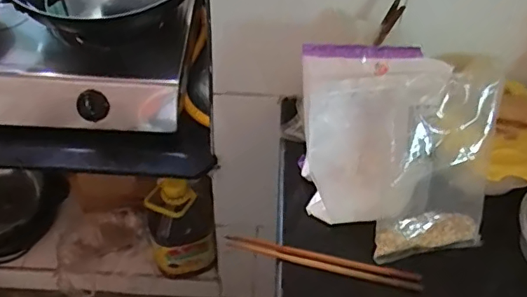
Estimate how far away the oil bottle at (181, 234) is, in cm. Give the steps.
Edges: (186, 181), (186, 275)
Actual span ~ 21.6 cm
Span in pixels = 275 - 181 = 94 px
Focal length ~ 510 px
Distance from the camera = focal length * actual span / span in pixels = 510 * 21.6 / 94 = 117.2 cm
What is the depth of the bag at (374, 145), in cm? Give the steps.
Edges: (377, 46), (377, 219)
Actual span ~ 19.7 cm
Span in pixels = 219 - 46 = 173 px
Distance from the camera = focal length * actual span / span in pixels = 510 * 19.7 / 173 = 58.1 cm
